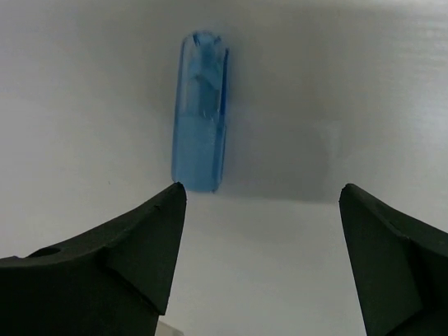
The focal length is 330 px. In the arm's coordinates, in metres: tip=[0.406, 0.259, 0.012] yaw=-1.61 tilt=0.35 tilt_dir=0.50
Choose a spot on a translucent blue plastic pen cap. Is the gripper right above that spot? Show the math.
Translucent blue plastic pen cap: at (198, 114)
Spot straight below the gripper: (271, 159)
Error right in the picture ≈ -0.031 m
Error up in the picture ≈ 0.030 m
Picture right, in the arm's axes = (cos(yaw), sin(yaw)) = (cos(-1.61), sin(-1.61)) = (-0.039, -0.999)
Picture up, in the arm's axes = (-sin(yaw), cos(yaw)) = (0.999, -0.039)
Move = error right × picture right + error up × picture up = -0.031 × (-0.039, -0.999) + 0.030 × (0.999, -0.039) = (0.031, 0.030) m
Goal = tip + move = (0.406, 0.259) + (0.031, 0.030) = (0.437, 0.289) m
Distance to move = √(0.031² + 0.030²) = 0.043 m
Lined up (within 0.02 m)? 0.043 ≥ 0.02, so no
